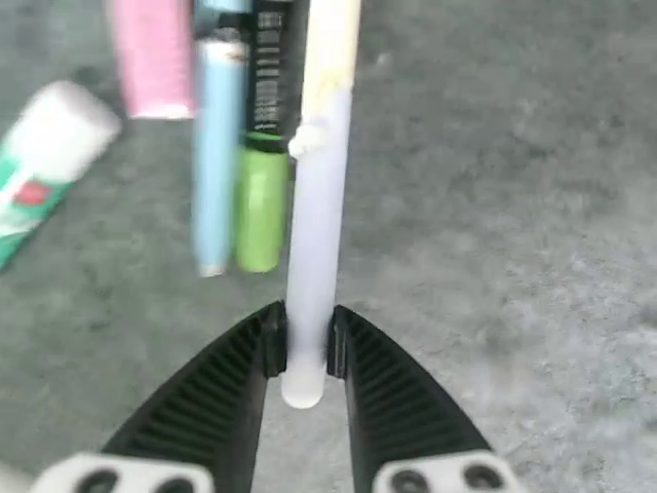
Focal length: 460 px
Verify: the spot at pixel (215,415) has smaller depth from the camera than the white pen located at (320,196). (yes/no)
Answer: Yes
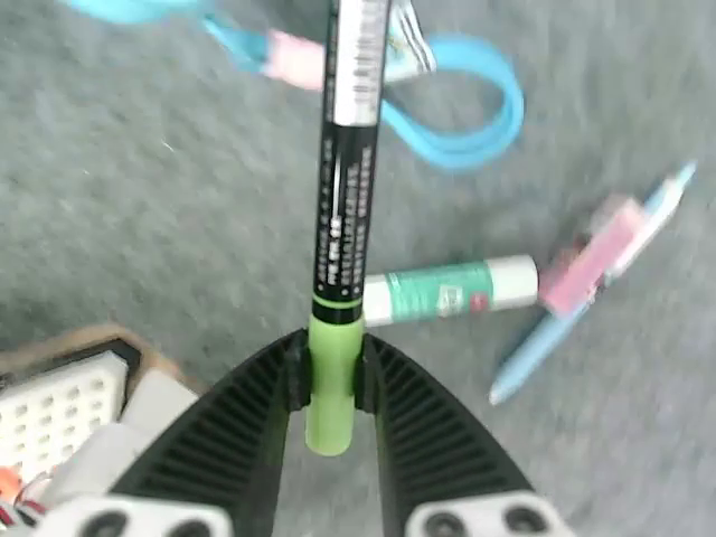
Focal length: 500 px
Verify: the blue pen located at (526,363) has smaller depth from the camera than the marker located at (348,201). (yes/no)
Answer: No
